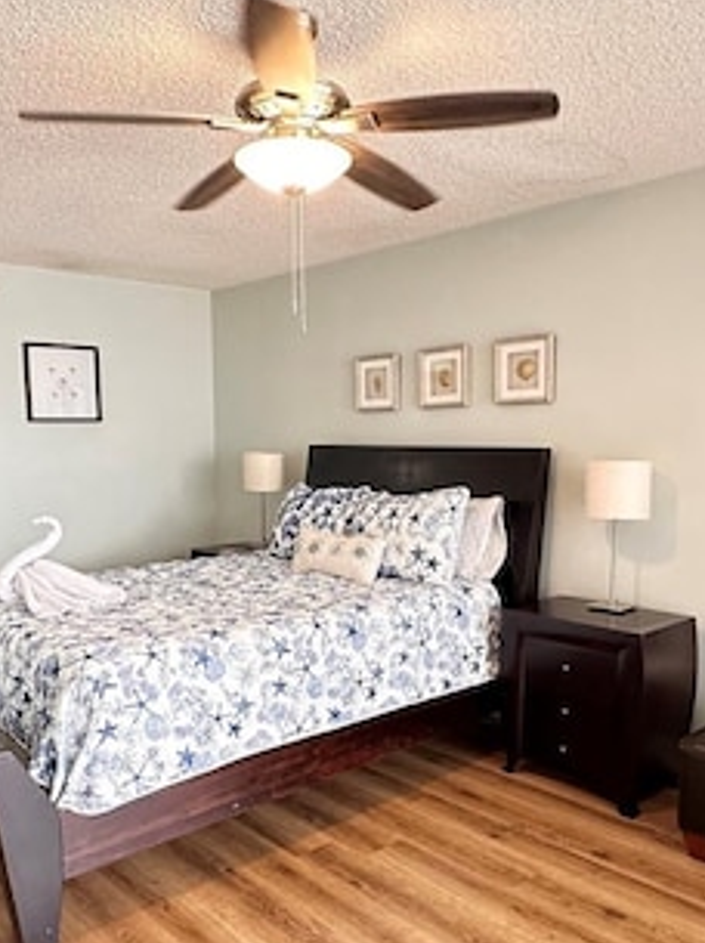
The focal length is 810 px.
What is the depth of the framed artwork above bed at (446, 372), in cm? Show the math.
Edge pixels: (443, 346), (443, 408)
Real span ≈ 32.3 cm
Span in the image = 408 − 346 = 62 px
Distance = focal length × real span / span in the image = 810 × 32.3 / 62 = 422.0 cm
